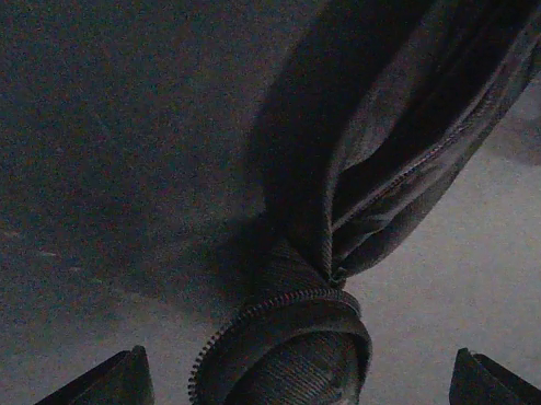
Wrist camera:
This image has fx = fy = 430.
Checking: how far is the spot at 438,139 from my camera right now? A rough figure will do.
~9 centimetres
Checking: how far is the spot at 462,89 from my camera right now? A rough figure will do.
~9 centimetres
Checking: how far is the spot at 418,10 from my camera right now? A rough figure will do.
~10 centimetres
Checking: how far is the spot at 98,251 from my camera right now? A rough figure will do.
~10 centimetres
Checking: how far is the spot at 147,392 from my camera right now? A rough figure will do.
~10 centimetres
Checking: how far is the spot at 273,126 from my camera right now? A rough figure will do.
~10 centimetres
